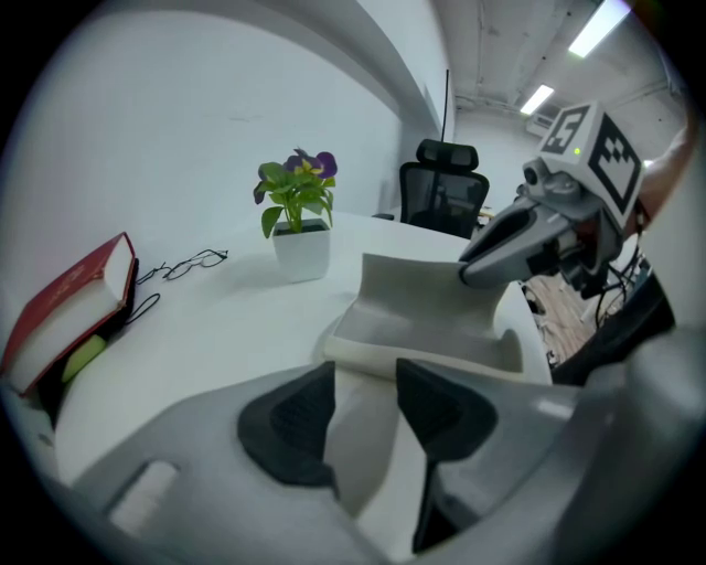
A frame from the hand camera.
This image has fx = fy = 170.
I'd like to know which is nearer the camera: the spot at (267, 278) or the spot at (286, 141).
It looks like the spot at (267, 278) is nearer.
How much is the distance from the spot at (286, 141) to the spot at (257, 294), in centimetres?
I'd say 43.6cm.
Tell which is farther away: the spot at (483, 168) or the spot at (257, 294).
I'd go with the spot at (483, 168).
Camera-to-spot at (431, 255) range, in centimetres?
Somewhere near 30.3cm.
